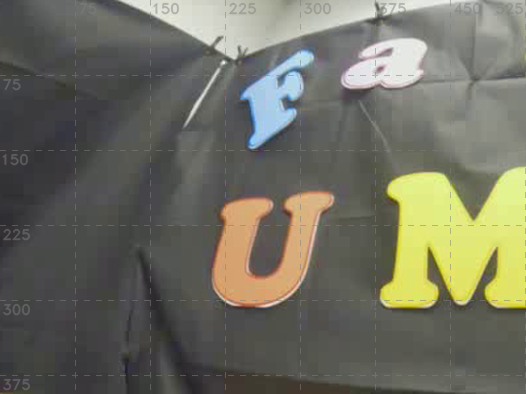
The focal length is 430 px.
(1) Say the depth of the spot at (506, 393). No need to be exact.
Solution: That's 0.52 meters.
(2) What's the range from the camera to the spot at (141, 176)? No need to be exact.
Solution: Looks like 1.41 meters.
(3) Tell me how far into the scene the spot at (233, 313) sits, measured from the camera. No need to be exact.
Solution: The camera is 0.97 meters from the spot at (233, 313).
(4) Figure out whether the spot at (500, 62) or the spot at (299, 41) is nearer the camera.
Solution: The spot at (500, 62) is closer.
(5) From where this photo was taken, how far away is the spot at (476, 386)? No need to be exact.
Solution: Approximately 0.56 meters.
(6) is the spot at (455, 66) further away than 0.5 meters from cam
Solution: Yes
